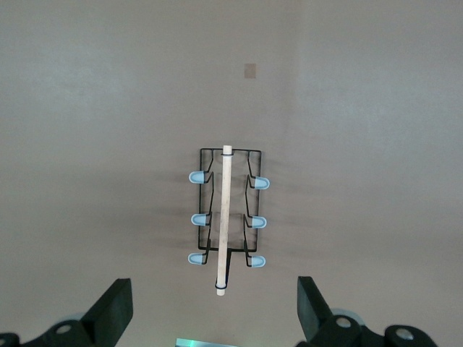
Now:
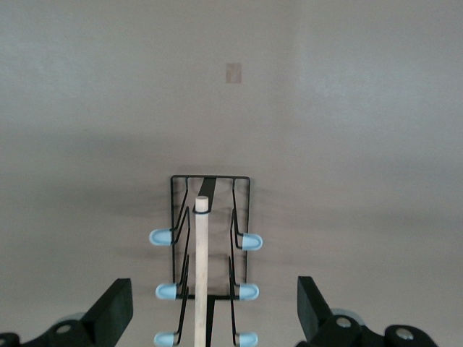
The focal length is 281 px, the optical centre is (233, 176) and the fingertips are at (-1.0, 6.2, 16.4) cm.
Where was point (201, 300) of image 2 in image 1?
[224, 221]
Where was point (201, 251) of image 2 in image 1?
[225, 184]
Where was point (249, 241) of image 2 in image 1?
[260, 182]
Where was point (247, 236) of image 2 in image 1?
[258, 179]
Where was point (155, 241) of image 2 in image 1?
[193, 179]
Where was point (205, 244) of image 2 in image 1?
[228, 179]
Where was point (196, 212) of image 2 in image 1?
[223, 154]
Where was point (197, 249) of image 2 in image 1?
[222, 183]
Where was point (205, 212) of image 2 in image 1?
[229, 155]
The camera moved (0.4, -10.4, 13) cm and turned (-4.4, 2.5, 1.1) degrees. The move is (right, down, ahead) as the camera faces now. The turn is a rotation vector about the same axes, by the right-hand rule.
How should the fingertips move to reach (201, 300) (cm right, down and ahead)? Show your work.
Same point in image 1: (224, 221)
Lens distortion: small
Corrected for the turn = (224, 221) rotated by (4.4, -2.5, -1.1) degrees = (212, 199)
Disparity in y = 199 - 300 = -101 px
Pixels from centre = 199 - 176 = 23 px
Depth = (focal length * move down - pixels from centre * move ahead) / disparity = (281 * (-10.4) - 23 * 13) / (-101) = (-2922.4 - 299) / (-101) = -3221.4 / (-101) = 31.9 cm
Right of the camera = (x - centre x) * depth / focal length = (201 - 233) * 31.9 / 281 = -3.6 cm
Down from the camera = (y - centre y) * depth / focal length = (300 - 176) * 31.9 / 281 = 14.1 cm
From the fingertips = (right, down, depth) - fingertips = (-3.6, 14.1, 31.9) - (-1.0, 6.2, 16.4) = (-2.6, 7.9, 15.5) cm
Between the fingers? no
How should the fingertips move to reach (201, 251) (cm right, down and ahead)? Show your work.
Same point in image 1: (225, 184)
Lens distortion: small
Corrected for the turn = (225, 184) rotated by (4.4, -2.5, -1.1) degrees = (213, 163)
Disparity in y = 163 - 251 = -88 px
Pixels from centre = 163 - 176 = -13 px
Depth = (focal length * move down - pixels from centre * move ahead) / disparity = (281 * (-10.4) - (-13) * 13) / (-88) = (-2922.4 - (-169)) / (-88) = -2753.4 / (-88) = 31.3 cm
Right of the camera = (x - centre x) * depth / focal length = (201 - 233) * 31.3 / 281 = -3.6 cm
Down from the camera = (y - centre y) * depth / focal length = (251 - 176) * 31.3 / 281 = 8.4 cm
From the fingertips = (right, down, depth) - fingertips = (-3.6, 8.4, 31.3) - (-1.0, 6.2, 16.4) = (-2.6, 2.2, 14.9) cm
Between the fingers? no
